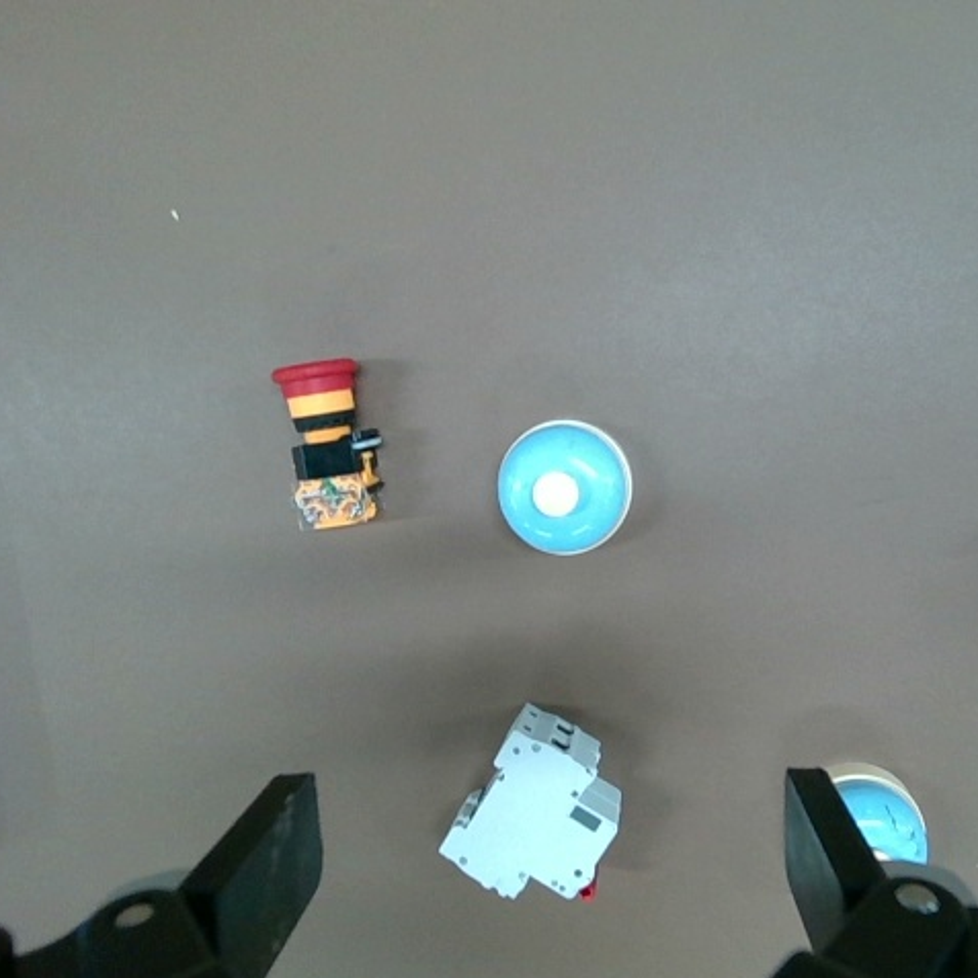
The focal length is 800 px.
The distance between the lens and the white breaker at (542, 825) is 36.7 cm.
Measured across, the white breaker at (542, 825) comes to 6.2 cm.
